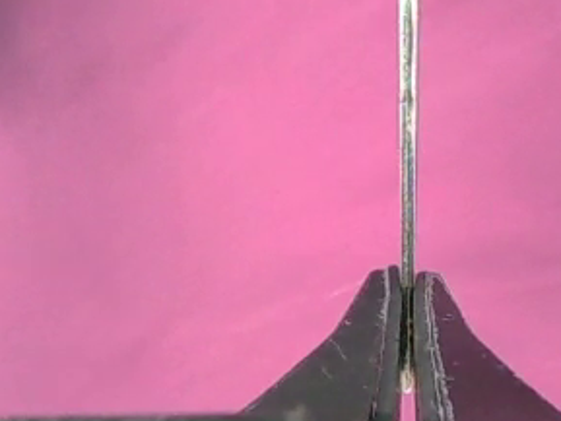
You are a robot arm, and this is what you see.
With the spot at pixel (377, 80) set to zero depth, the spot at pixel (156, 129) sits at 6.5 centimetres.
In the real scene, the spot at pixel (377, 80) and the spot at pixel (534, 156) are separated by 6.4 centimetres, point to point.
The picture puts the spot at pixel (55, 309) at a depth of 41.7 centimetres.
From the look of it, the spot at pixel (534, 156) is 25.4 centimetres from the camera.
The straight-line distance between the spot at pixel (156, 129) and the spot at pixel (175, 387) is 13.0 centimetres.
Between the spot at pixel (175, 387) and the spot at pixel (410, 299), the object deeper in the scene is the spot at pixel (175, 387).
Looking through the camera, the spot at pixel (47, 49) is about 36.3 centimetres away.
